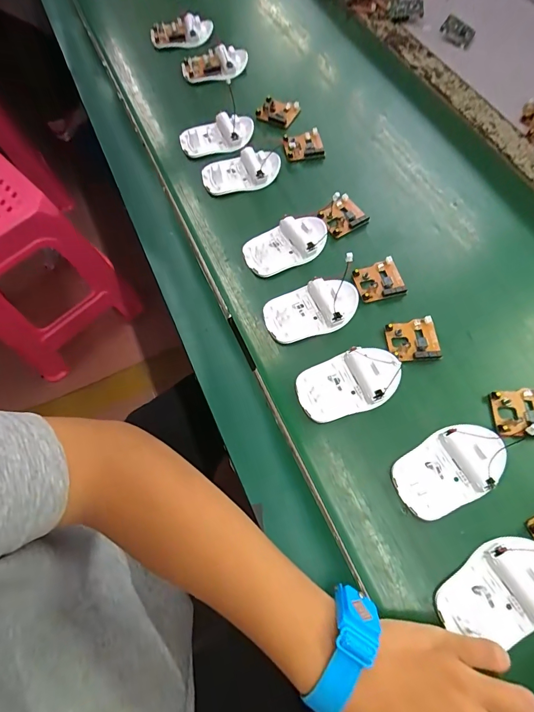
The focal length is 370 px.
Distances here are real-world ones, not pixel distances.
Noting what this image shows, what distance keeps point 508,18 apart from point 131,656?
1.05 meters

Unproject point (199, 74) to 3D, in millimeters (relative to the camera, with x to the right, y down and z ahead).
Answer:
(-101, -420, 552)

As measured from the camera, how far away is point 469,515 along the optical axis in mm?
305

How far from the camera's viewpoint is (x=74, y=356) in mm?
1231

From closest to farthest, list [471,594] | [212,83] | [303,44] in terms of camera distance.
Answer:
[471,594]
[212,83]
[303,44]

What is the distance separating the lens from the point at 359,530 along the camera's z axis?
304mm

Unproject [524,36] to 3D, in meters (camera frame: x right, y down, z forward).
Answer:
(0.428, -0.529, 0.613)

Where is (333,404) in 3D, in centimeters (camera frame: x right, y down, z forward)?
(6.2, 4.5, 34.4)

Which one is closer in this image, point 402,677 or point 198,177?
point 402,677

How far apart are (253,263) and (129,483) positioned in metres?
0.26

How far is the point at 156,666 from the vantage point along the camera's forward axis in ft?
1.14

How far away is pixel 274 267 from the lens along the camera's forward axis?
41.0 cm

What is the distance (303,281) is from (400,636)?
31.1 centimetres

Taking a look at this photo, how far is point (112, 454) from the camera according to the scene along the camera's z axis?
0.28 m

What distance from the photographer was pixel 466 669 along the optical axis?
23.1 cm

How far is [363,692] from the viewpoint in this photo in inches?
9.04

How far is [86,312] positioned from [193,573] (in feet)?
3.59

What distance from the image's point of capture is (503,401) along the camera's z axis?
0.34 meters

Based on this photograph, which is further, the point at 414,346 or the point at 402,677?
the point at 414,346

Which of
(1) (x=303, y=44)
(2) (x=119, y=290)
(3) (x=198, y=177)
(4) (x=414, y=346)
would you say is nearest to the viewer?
(4) (x=414, y=346)

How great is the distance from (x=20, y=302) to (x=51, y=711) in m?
1.00

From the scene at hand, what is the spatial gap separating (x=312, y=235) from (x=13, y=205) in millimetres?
824
